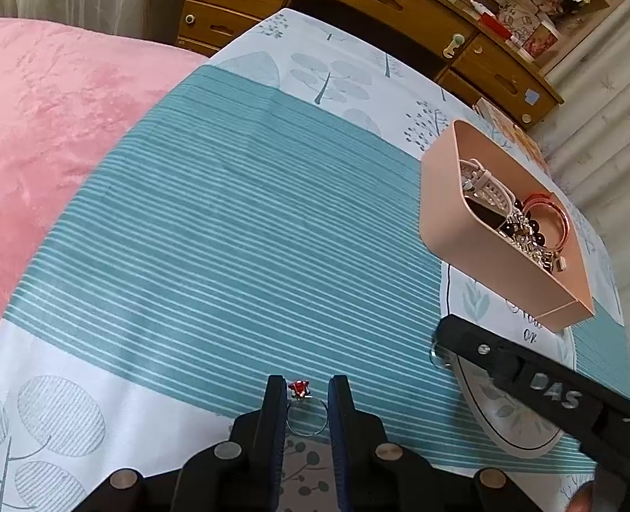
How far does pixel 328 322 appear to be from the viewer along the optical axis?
171 mm

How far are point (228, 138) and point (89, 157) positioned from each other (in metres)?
0.206

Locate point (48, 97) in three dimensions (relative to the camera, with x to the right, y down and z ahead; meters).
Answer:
(-0.337, -0.223, 0.303)

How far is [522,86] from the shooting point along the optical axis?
31.52 inches

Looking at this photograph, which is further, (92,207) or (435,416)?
(435,416)

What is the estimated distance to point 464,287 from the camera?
22.6 centimetres

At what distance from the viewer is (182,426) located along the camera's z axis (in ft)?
0.396

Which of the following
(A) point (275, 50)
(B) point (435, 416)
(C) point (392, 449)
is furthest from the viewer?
(A) point (275, 50)

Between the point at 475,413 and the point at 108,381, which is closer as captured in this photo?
the point at 108,381

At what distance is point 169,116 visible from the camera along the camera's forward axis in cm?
19.6

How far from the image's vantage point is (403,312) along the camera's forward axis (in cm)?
19.3

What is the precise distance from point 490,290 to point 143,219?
24.3 centimetres

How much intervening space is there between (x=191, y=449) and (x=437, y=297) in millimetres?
170

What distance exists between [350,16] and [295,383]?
102.1 centimetres

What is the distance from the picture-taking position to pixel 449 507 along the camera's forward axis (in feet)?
0.188

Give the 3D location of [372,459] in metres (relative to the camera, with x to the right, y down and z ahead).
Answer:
(0.015, 0.049, 0.071)

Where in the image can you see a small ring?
(436, 358)

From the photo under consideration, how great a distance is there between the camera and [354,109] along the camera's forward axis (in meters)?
0.276
